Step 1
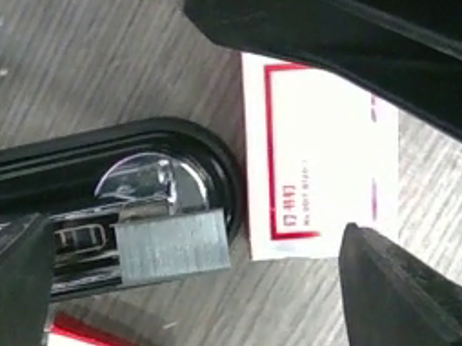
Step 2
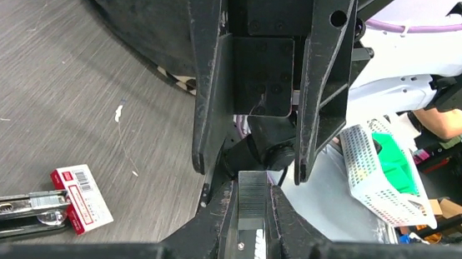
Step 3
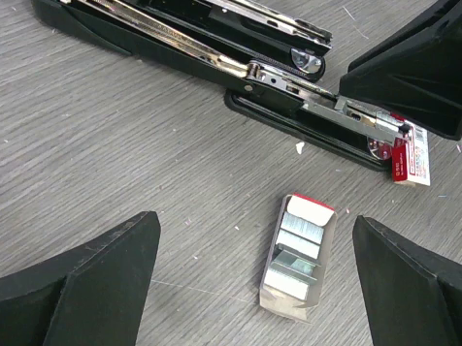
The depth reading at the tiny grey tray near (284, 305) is 247 mm.
